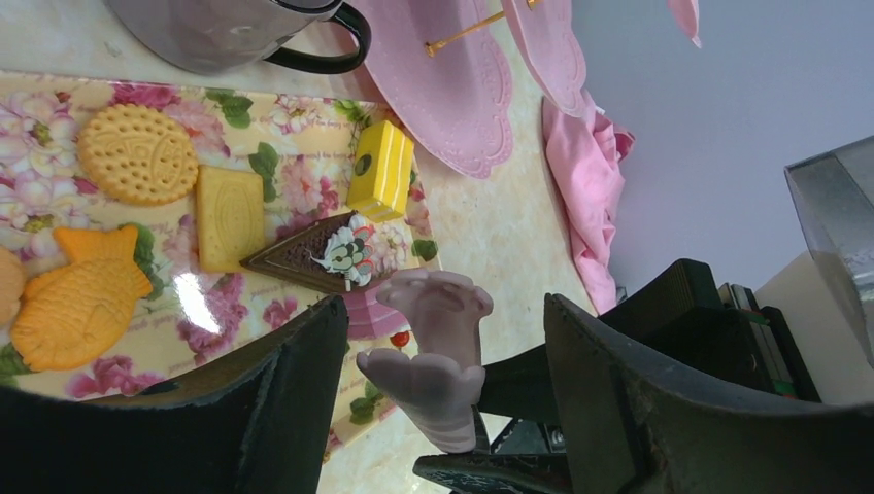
### If a hand at the photo's centre retreats from the flower-patterned tray at (x=280, y=136), does it go right or left?
Right

### Which vertical rule-of-thirds line is the flower-patterned tray at (x=280, y=136) nearer to: left or right?
Left

